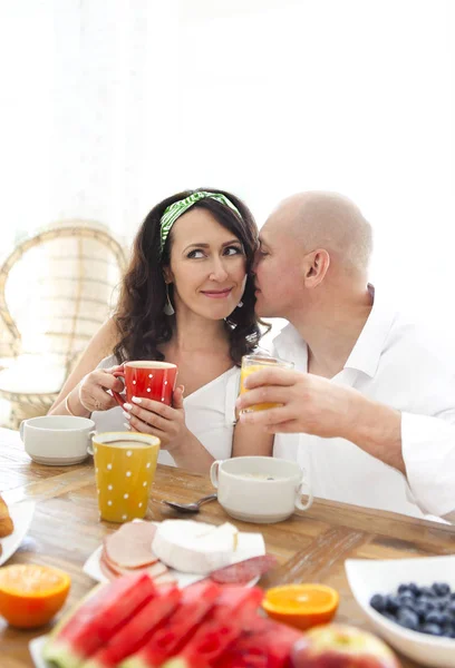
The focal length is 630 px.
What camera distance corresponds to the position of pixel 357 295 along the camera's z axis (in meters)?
1.72

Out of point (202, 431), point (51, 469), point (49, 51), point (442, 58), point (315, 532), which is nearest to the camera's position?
point (315, 532)

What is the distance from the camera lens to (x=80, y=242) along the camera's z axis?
3.66m

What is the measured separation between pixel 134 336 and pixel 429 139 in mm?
1854

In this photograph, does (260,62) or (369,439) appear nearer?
(369,439)

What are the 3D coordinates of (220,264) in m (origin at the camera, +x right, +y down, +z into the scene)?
(-0.02, -0.20, 1.79)

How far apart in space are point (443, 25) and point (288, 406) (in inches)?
101

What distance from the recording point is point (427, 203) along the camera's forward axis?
117 inches

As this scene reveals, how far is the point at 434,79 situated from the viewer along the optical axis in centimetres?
295

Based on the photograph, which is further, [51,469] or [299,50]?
[299,50]

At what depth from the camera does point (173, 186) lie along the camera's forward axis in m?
3.79

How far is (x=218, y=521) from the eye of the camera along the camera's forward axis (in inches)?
40.7

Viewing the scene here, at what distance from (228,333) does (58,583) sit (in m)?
1.34

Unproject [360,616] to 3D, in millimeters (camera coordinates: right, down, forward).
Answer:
(156, 330, 740)

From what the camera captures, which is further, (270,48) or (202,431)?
(270,48)

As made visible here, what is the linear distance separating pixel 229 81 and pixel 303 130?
0.59 meters

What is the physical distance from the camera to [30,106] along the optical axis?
3.78 m

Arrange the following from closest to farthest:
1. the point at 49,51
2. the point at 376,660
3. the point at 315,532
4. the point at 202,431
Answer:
the point at 376,660 < the point at 315,532 < the point at 202,431 < the point at 49,51

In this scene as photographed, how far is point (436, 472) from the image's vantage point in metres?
1.11

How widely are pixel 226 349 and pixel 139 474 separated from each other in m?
1.00

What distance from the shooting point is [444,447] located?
1108 millimetres

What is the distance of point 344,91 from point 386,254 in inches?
33.5

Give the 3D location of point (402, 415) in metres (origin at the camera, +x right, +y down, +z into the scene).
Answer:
(0.32, 0.15, 1.15)
